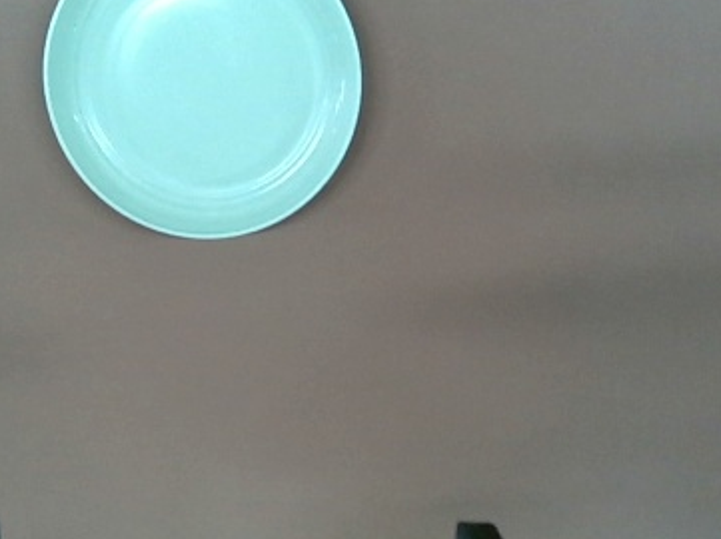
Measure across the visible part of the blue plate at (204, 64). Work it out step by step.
Physical span ≈ 19.7 cm
Edges: (44, 76), (360, 76)
Span in the image = 360 - 44 = 316 px
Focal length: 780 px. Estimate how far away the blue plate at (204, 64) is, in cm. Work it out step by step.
Distance = focal length * physical span / span in the image = 780 * 19.7 / 316 = 48.6 cm
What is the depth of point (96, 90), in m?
0.501
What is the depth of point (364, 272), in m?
0.543
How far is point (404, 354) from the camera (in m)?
0.563
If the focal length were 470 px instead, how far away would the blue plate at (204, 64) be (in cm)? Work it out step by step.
Distance = focal length * physical span / span in the image = 470 * 19.7 / 316 = 29.3 cm
